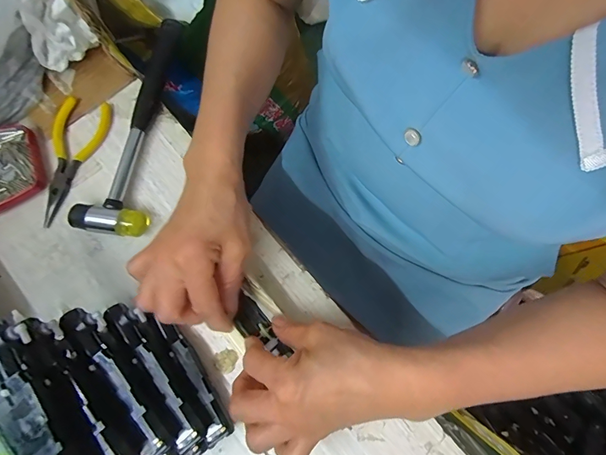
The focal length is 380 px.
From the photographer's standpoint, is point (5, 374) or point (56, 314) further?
point (56, 314)

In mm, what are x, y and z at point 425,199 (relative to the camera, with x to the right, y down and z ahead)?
(117, -27, 352)

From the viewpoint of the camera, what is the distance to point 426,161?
25.0 cm

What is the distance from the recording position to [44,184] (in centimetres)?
36.5

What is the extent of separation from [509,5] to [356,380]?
22.5 cm

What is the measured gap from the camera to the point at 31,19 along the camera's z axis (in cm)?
35.5

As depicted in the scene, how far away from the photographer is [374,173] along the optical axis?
1.220ft

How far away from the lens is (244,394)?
0.270m

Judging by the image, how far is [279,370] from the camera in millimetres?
247

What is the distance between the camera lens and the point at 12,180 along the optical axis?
0.375 metres

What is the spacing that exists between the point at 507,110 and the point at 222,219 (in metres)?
0.192

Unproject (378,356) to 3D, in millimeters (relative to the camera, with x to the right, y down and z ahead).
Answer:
(48, 79, 241)

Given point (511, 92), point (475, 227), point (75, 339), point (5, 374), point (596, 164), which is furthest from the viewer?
point (475, 227)

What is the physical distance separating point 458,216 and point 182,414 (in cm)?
27.5

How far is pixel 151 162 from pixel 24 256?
0.140m

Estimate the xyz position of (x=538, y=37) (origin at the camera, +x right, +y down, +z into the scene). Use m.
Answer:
(0.119, -0.096, 0.177)

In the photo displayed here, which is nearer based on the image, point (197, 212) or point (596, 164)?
point (596, 164)

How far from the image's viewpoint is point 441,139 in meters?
0.234

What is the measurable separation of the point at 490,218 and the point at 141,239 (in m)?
0.292

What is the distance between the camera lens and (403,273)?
1.483 feet

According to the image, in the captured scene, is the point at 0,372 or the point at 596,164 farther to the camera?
the point at 0,372

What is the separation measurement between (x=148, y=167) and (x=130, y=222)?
0.062 metres

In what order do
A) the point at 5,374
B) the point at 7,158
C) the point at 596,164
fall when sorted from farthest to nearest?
the point at 7,158, the point at 5,374, the point at 596,164
